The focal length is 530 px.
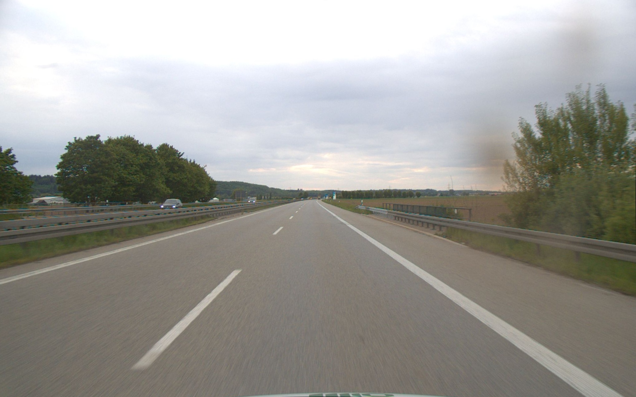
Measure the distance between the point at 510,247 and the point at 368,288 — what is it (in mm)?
7482

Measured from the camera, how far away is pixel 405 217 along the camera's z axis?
106 feet

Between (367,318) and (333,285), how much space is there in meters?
2.62

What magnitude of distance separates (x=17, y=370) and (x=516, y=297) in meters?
7.00

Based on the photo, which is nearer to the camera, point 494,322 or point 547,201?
point 494,322

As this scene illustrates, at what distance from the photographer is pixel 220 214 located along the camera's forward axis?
4212 cm

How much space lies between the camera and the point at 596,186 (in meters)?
17.4

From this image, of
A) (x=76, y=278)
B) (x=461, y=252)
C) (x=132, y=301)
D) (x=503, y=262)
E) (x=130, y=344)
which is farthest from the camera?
(x=461, y=252)

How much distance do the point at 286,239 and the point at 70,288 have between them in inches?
466

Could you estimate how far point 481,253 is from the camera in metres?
15.9

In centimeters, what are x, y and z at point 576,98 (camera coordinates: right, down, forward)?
(1165, -423, 2458)

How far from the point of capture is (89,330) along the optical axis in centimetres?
619

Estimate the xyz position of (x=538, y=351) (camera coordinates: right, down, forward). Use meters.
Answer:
(2.21, 1.53, 5.49)

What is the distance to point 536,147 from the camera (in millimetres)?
27207

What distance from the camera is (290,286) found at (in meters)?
9.51

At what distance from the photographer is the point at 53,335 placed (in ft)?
19.5

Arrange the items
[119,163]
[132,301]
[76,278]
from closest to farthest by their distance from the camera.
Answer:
[132,301] < [76,278] < [119,163]

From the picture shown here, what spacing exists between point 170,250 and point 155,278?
19.0ft

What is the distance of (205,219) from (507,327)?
99.7 ft

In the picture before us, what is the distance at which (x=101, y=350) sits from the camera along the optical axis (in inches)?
212

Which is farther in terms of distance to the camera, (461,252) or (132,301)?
(461,252)

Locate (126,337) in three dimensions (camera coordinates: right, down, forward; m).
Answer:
(-2.15, 1.49, 5.85)
